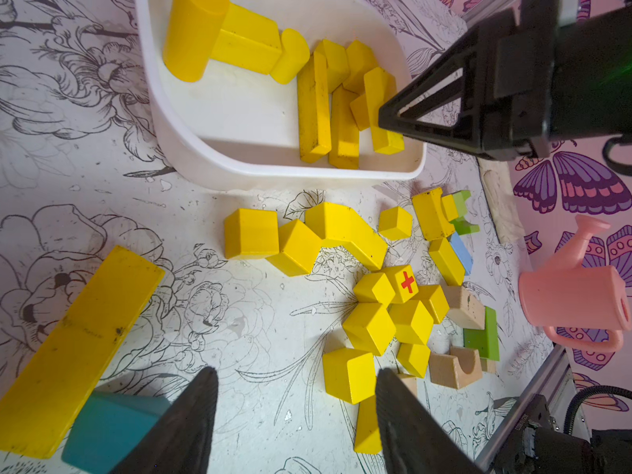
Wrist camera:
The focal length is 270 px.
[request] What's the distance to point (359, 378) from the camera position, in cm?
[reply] 20.9 centimeters
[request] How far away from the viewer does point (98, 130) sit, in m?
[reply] 0.156 meters
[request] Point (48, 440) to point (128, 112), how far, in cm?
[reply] 17.3 centimeters
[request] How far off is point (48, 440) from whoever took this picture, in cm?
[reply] 11.2 centimeters
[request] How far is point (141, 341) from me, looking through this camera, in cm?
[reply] 15.2 centimeters
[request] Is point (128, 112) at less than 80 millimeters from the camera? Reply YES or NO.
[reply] NO
